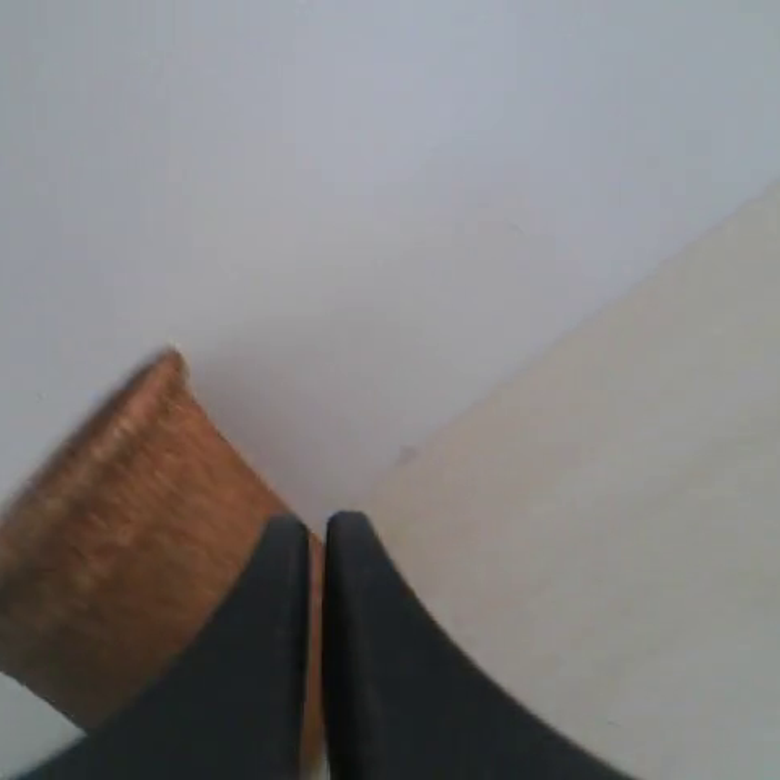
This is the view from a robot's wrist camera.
the wicker basket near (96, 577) separation from fingertips - 404 mm
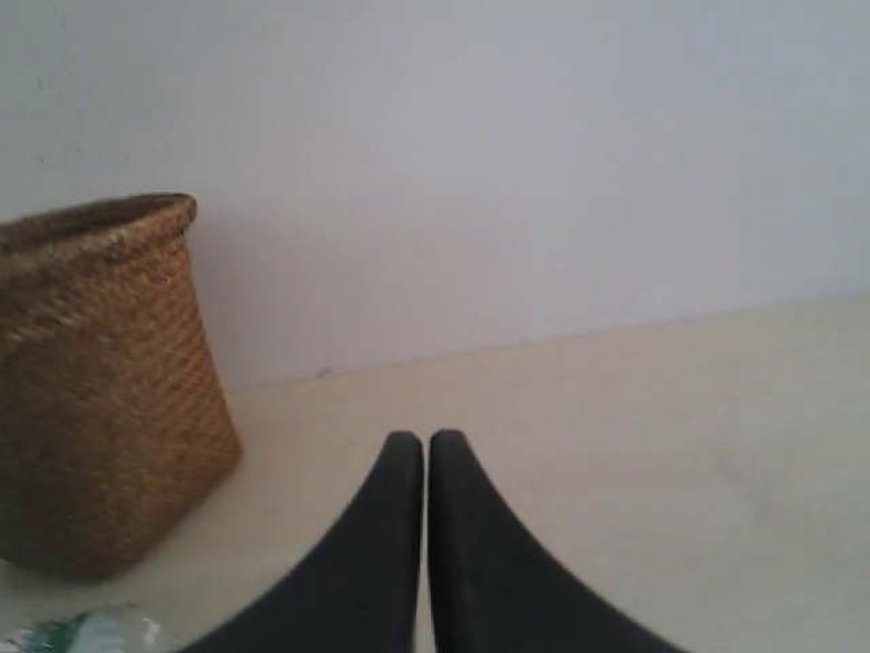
the wicker basket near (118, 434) separation from fingertips - 431 mm
